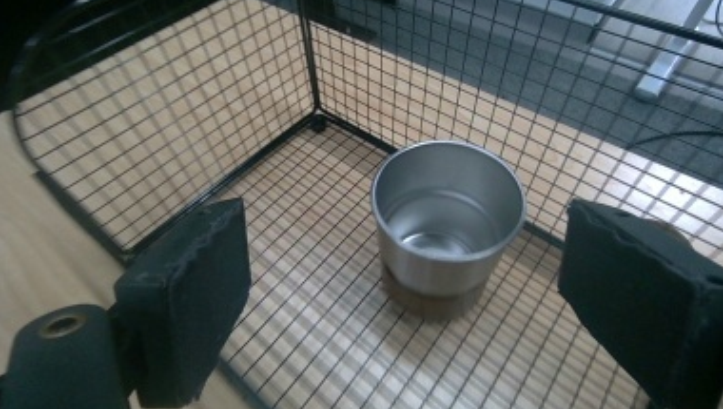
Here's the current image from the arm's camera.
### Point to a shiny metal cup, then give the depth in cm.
column 448, row 219, 27.9cm

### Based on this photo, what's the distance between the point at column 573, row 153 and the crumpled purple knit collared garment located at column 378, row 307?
Crumpled purple knit collared garment not found

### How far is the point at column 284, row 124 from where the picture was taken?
37.9cm

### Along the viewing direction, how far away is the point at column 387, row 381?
24.0cm

